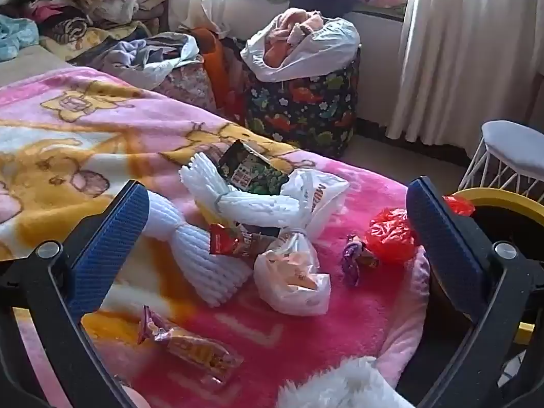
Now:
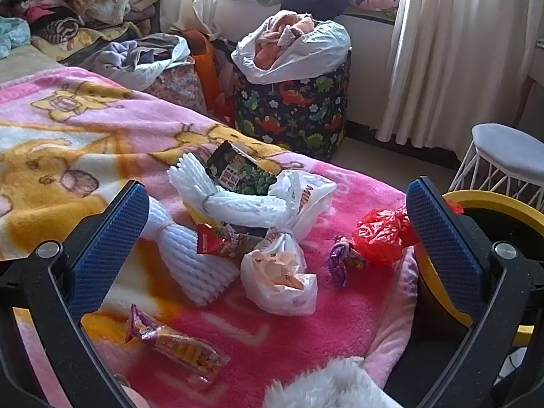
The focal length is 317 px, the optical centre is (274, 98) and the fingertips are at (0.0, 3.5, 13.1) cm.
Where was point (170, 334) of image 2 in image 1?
[183, 335]
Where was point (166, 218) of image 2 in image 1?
[178, 218]
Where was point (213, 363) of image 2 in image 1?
[226, 363]
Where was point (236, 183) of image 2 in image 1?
[248, 183]
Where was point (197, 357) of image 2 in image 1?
[210, 358]
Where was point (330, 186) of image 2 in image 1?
[342, 184]
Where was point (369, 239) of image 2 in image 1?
[381, 238]
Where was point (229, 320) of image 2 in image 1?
[243, 321]
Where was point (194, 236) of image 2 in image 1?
[207, 236]
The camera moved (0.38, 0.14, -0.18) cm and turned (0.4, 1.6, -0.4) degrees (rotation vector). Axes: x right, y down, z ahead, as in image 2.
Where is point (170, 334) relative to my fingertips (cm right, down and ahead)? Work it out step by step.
Same point in image 1: (183, 335)
Lens distortion: too large to triangulate
Depth by eye ≈ 17.6 cm
Right of the camera ≈ -7.6 cm
Down from the camera ≈ 17.3 cm
From the fingertips = (right, down, depth) − fingertips = (-7.6, 17.3, 17.6) − (0.0, 3.5, 13.1) = (-7.6, 13.8, 4.5) cm
Between the fingers? no
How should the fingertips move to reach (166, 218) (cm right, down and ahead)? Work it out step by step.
Same point in image 1: (178, 218)
Lens distortion: too large to triangulate
Depth by eye ≈ 27.7 cm
Right of the camera ≈ -10.4 cm
Down from the camera ≈ 11.5 cm
From the fingertips = (right, down, depth) − fingertips = (-10.4, 11.5, 27.7) − (0.0, 3.5, 13.1) = (-10.4, 8.0, 14.6) cm
Between the fingers? no
